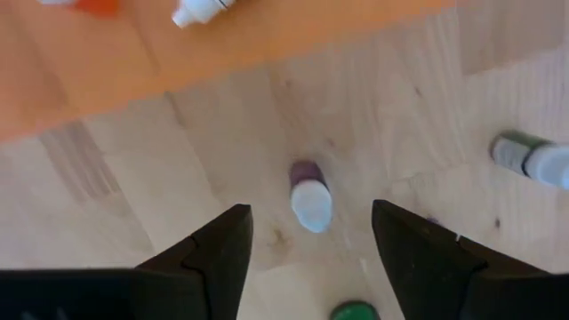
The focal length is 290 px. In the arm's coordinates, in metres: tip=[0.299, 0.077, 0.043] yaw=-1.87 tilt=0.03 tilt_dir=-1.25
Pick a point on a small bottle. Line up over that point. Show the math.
Small bottle: pixel (530, 155)
Spot straight below the gripper: (303, 169)
Error right in the image ≈ 0.104 m
Error up in the image ≈ 0.012 m
Image right, in the arm's axes = (cos(yaw), sin(yaw)) = (cos(-1.87), sin(-1.87)) = (-0.295, -0.956)
Image up, in the arm's axes = (-sin(yaw), cos(yaw)) = (0.956, -0.295)
Move = error right × image right + error up × image up = 0.104 × (-0.295, -0.956) + 0.012 × (0.956, -0.295) = (-0.019, -0.103) m
Target = tip + move = (0.299, 0.077) + (-0.019, -0.103) = (0.280, -0.026) m
Length of the move = √((-0.019)² + (-0.103)²) = 0.105 m
Lined up before moving (within 0.02 m)? 0.105 ≥ 0.02, so no
